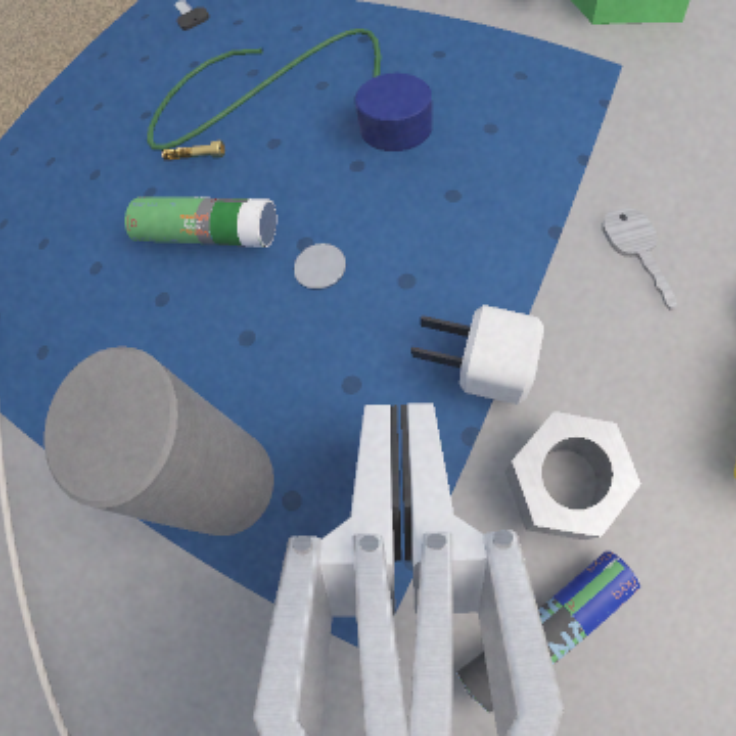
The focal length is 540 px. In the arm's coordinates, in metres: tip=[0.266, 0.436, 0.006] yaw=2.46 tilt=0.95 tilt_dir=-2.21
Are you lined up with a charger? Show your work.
Charger: pixel (493, 352)
Spot straight below the gripper: (404, 451)
Gap right in the picture: about 0.032 m
Gap up in the picture: about 0.026 m
Picture right, in the arm's axes = (cos(yaw), sin(yaw)) = (cos(2.46), sin(2.46)) = (-0.777, 0.630)
Picture up, in the arm's axes = (-sin(yaw), cos(yaw)) = (-0.630, -0.777)
Move = gap right * picture right + gap up * picture up = 0.032 * (-0.777, 0.630) + 0.026 * (-0.630, -0.777) = (-0.041, 0.000) m
New position = tip + move = (0.266, 0.436) + (-0.041, 0.000) = (0.225, 0.436) m
Length of the move = sqrt((-0.041)^2 + 0.000^2) = 0.041 m
Lined up (within 0.02 m)? 0.041 >= 0.02, so no
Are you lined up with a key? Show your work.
Key: pixel (638, 246)
Spot straight below the gripper: (404, 451)
Gap right in the picture: about 0.105 m
Gap up in the picture: about 0.083 m
Picture right, in the arm's axes = (cos(yaw), sin(yaw)) = (cos(2.46), sin(2.46)) = (-0.777, 0.630)
Picture up, in the arm's axes = (-sin(yaw), cos(yaw)) = (-0.630, -0.777)
Move = gap right * picture right + gap up * picture up = 0.105 * (-0.777, 0.630) + 0.083 * (-0.630, -0.777) = (-0.134, 0.002) m
New position = tip + move = (0.266, 0.436) + (-0.134, 0.002) = (0.132, 0.438) m
Length of the move = sqrt((-0.134)^2 + 0.002^2) = 0.134 m
Lined up (within 0.02 m)? 0.134 >= 0.02, so no
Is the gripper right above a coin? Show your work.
Coin: pixel (319, 266)
Spot straight below the gripper: (404, 451)
Gap right in the picture: about -0.033 m
Gap up in the picture: about 0.079 m
Picture right, in the arm's axes = (cos(yaw), sin(yaw)) = (cos(2.46), sin(2.46)) = (-0.777, 0.630)
Picture up, in the arm's axes = (-sin(yaw), cos(yaw)) = (-0.630, -0.777)
Move = gap right * picture right + gap up * picture up = -0.033 * (-0.777, 0.630) + 0.079 * (-0.630, -0.777) = (-0.024, -0.082) m
New position = tip + move = (0.266, 0.436) + (-0.024, -0.082) = (0.242, 0.354) m
Length of the move = sqrt((-0.024)^2 + (-0.082)^2) = 0.085 m
Lined up (within 0.02 m)? 0.085 >= 0.02, so no
